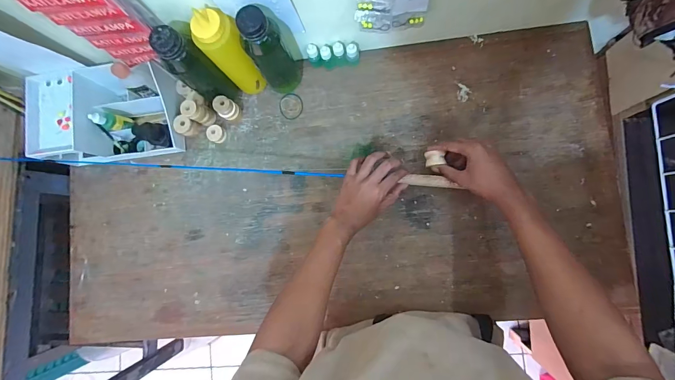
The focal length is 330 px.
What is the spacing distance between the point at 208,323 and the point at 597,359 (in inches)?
22.11

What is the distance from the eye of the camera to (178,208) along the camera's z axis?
0.632m

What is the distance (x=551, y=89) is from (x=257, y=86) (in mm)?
518

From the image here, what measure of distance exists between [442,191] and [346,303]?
0.254 m

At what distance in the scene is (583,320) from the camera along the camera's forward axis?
358 millimetres

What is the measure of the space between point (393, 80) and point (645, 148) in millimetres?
479

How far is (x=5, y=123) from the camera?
23.59 inches

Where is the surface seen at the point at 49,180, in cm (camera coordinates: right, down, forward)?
(-57.6, -2.0, 66.9)

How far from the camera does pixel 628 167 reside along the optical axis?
64.2 centimetres

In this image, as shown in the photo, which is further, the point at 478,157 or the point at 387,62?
the point at 387,62

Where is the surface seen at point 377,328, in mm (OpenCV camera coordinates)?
(50, 170, 411)

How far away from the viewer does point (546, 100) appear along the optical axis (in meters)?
0.575

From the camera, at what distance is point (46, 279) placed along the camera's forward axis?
103.3cm

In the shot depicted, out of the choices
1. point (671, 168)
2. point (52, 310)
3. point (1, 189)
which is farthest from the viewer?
point (52, 310)

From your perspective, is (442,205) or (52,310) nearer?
(442,205)

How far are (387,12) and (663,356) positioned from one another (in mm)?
739

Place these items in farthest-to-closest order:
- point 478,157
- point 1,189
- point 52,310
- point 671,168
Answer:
1. point 52,310
2. point 1,189
3. point 671,168
4. point 478,157

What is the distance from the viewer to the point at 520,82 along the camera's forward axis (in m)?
0.581

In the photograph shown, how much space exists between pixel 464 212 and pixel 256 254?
37.6 centimetres

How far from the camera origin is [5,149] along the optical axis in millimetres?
599

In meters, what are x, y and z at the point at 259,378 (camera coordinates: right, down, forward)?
(-0.076, 0.183, 0.325)

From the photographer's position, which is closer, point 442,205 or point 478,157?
point 478,157

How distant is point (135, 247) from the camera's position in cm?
63.3
